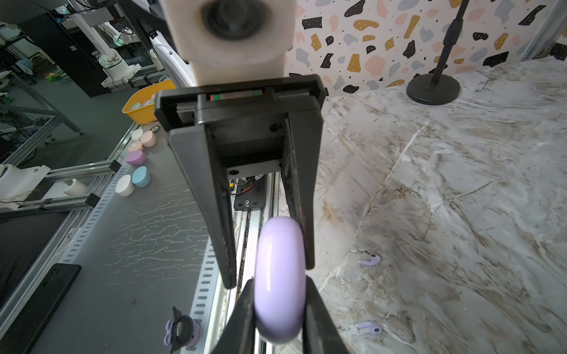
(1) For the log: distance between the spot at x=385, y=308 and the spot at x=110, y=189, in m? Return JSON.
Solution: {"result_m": 0.718}
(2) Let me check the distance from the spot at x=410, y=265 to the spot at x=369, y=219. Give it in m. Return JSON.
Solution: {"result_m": 0.089}
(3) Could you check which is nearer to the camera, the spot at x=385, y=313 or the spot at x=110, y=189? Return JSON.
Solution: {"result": "spot at x=385, y=313"}
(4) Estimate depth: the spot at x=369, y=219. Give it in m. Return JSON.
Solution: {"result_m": 0.368}
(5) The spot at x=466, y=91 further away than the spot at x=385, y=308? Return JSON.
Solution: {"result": true}
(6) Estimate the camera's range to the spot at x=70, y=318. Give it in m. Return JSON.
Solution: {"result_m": 0.379}
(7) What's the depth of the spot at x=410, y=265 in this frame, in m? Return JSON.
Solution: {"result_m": 0.313}
